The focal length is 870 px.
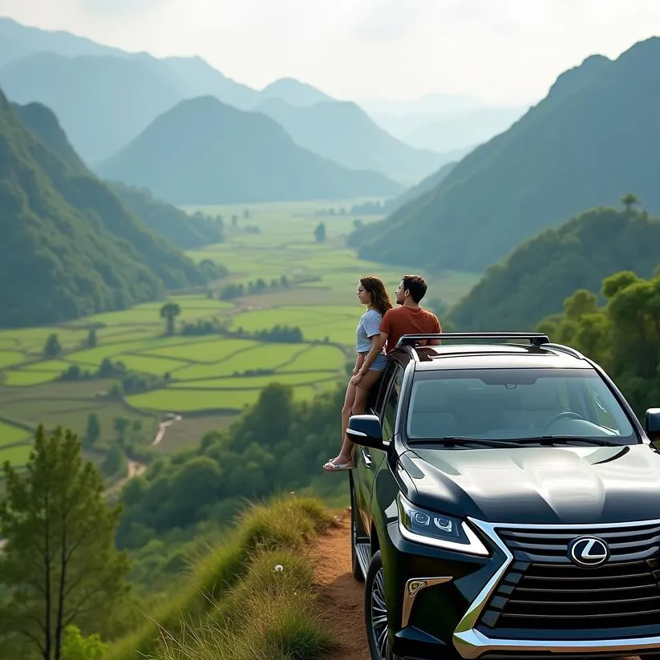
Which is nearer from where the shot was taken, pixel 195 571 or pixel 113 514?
pixel 195 571

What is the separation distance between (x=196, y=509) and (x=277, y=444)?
33.0 ft

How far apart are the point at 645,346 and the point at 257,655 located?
45.8 meters

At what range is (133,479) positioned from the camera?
246 feet

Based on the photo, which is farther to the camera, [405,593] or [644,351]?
[644,351]

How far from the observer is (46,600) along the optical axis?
25468 millimetres

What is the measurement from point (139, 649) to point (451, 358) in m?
6.74

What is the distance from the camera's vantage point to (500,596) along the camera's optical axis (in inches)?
171

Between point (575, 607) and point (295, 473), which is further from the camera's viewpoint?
point (295, 473)

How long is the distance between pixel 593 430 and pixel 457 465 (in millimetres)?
1178

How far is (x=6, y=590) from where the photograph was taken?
6228 cm

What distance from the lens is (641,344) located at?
157ft

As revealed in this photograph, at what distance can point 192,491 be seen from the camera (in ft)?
231

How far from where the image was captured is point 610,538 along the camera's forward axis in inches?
173

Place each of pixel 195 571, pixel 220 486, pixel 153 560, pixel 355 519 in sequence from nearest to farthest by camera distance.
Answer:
pixel 355 519
pixel 195 571
pixel 153 560
pixel 220 486

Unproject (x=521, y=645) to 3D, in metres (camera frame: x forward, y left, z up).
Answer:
(4.27, -0.95, -1.56)

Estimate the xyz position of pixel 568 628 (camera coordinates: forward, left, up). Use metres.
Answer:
(4.34, -1.20, -1.50)

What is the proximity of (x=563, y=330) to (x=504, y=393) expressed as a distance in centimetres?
5385

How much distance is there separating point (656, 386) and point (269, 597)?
141ft

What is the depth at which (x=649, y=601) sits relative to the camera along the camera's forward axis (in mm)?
4404

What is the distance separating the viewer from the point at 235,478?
7134 centimetres

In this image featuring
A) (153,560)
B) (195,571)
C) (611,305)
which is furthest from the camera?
(153,560)

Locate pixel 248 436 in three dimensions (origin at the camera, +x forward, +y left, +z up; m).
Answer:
(76.82, 7.18, -9.38)
